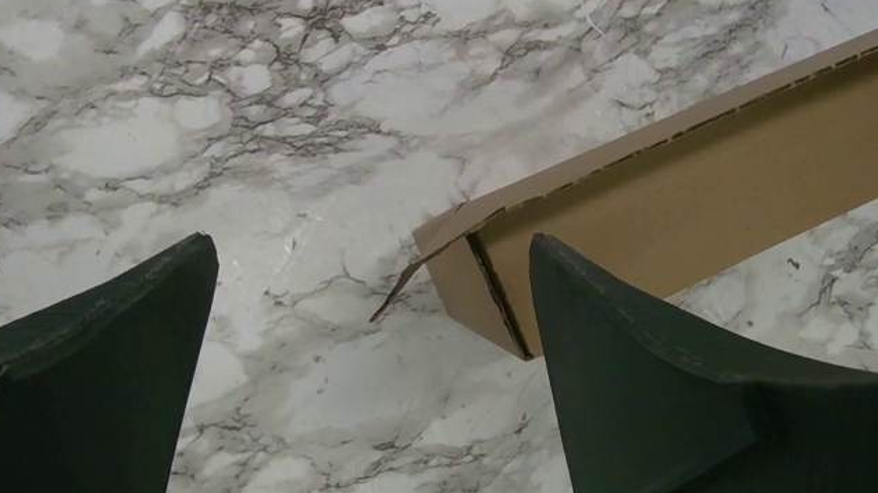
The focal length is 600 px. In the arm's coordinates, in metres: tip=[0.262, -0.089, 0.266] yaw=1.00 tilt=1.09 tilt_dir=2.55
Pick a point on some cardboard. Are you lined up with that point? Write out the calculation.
Cardboard: at (720, 181)
Where the gripper would land if it went straight down: (370, 283)
Gap right in the picture ≈ 0.133 m
Gap up in the picture ≈ 0.030 m
Picture right, in the arm's axes = (cos(yaw), sin(yaw)) = (cos(1.00), sin(1.00)) = (0.540, 0.841)
Picture up, in the arm's axes = (-sin(yaw), cos(yaw)) = (-0.841, 0.540)
Move = gap right × picture right + gap up × picture up = 0.133 × (0.540, 0.841) + 0.030 × (-0.841, 0.540) = (0.047, 0.128) m
Goal = tip + move = (0.262, -0.089) + (0.047, 0.128) = (0.309, 0.039) m
Distance to move = √(0.047² + 0.128²) = 0.136 m
Lined up (within 0.02 m)? 0.136 ≥ 0.02, so no
